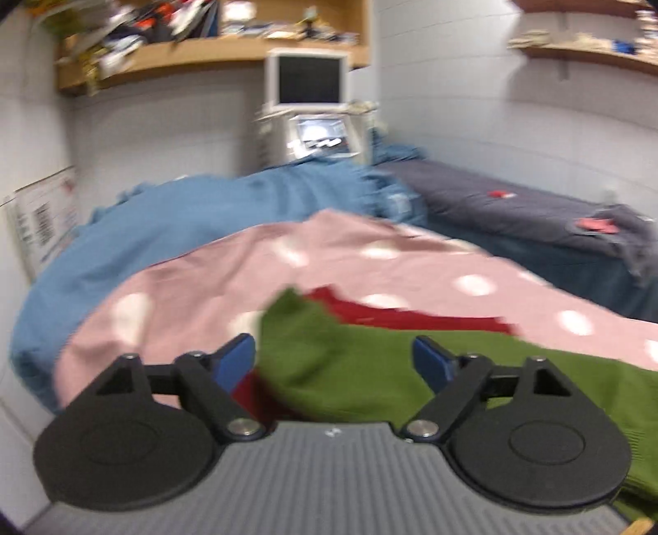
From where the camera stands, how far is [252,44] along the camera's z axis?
916mm

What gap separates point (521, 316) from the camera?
1.395 feet

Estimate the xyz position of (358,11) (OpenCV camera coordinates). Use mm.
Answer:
(133, -1251, 1116)

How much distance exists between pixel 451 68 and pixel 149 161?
184.9 cm

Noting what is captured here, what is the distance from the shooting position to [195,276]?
406 millimetres

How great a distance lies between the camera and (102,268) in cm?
33.4

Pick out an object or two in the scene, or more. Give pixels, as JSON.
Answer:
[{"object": "unfolded sleeve", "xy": [329, 354]}]

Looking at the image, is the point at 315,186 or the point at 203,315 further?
the point at 315,186

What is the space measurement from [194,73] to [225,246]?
1.032 metres

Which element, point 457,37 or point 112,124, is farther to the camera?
point 457,37

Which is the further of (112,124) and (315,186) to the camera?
(112,124)

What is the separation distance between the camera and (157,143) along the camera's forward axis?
1048mm

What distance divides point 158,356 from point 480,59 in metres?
2.064

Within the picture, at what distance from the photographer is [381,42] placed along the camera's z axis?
2.008 metres

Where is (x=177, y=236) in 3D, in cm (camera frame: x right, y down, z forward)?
(-22.6, -4.4, 40.8)

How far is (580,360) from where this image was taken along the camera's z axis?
0.284 meters

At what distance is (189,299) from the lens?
1.284 ft

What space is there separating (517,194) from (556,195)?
0.314 meters
